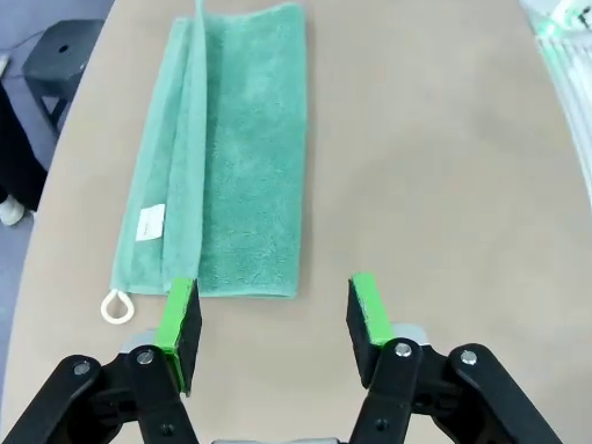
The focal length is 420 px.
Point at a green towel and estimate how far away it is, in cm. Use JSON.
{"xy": [217, 187], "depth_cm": 40.1}
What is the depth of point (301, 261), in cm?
36.5
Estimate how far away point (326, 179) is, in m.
0.400
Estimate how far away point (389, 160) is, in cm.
40.5
